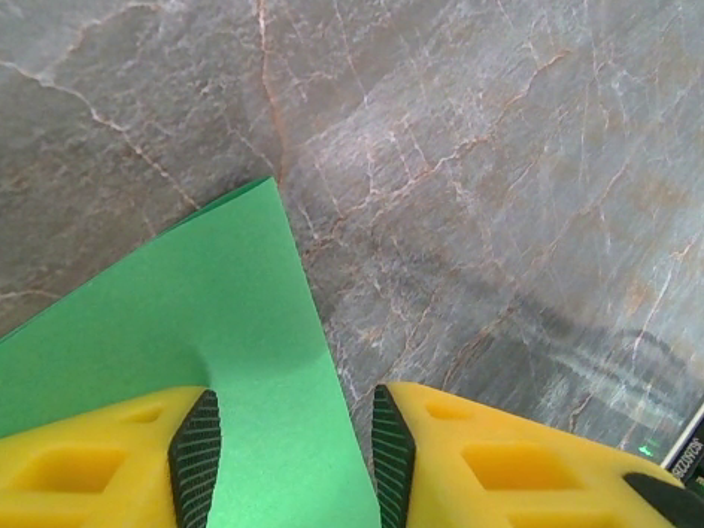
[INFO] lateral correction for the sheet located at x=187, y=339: left
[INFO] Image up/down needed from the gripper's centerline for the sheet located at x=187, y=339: up
